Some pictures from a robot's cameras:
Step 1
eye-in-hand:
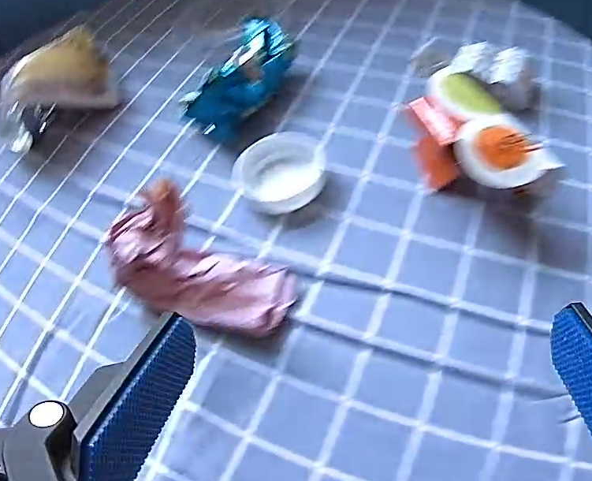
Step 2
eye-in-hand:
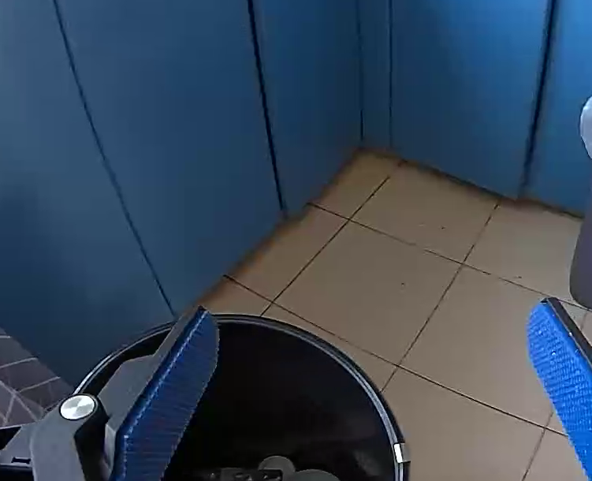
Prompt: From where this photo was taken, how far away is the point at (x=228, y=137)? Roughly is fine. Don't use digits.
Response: ninety centimetres

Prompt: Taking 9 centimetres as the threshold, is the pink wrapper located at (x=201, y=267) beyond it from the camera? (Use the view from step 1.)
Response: yes

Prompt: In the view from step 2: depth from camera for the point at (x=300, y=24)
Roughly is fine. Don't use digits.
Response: ninety-two centimetres

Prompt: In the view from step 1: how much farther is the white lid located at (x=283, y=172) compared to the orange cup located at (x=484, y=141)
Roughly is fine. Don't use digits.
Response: five centimetres

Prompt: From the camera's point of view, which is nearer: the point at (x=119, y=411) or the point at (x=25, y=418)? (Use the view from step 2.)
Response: the point at (x=119, y=411)

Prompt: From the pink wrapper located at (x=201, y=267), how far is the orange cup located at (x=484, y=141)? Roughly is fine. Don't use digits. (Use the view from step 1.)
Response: thirteen centimetres

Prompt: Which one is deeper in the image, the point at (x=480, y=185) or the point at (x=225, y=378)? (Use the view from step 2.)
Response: the point at (x=480, y=185)

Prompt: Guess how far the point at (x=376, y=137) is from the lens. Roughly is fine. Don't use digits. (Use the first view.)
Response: twenty-four centimetres

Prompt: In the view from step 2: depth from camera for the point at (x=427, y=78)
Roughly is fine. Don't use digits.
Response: one hundred seven centimetres

